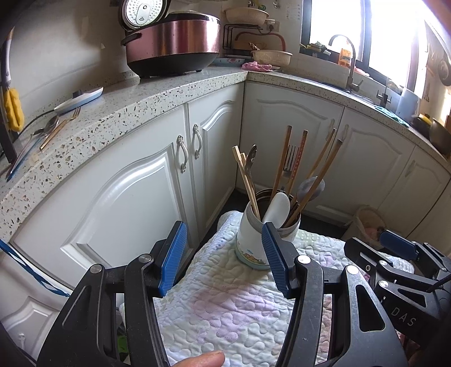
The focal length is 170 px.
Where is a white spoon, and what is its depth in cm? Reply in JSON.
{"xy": [278, 211], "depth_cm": 23.6}
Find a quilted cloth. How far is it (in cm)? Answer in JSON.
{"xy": [227, 306], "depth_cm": 24.2}
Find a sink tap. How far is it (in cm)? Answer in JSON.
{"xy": [349, 84], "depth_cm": 73.7}
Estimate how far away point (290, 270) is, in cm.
7.2
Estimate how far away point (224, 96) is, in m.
0.552
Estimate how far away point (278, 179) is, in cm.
27.2
